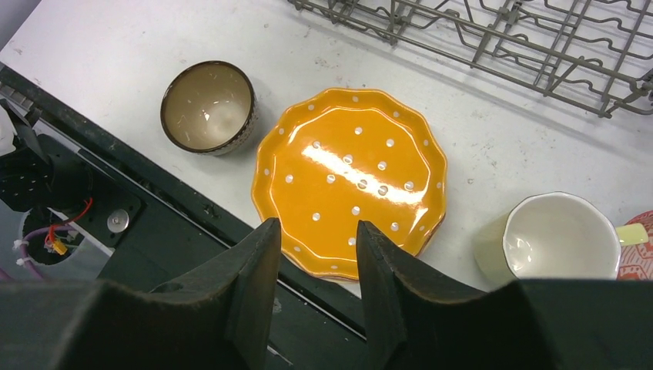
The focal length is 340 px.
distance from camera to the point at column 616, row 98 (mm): 363
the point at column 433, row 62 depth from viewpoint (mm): 415
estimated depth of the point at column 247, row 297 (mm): 83
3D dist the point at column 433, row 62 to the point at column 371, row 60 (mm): 77
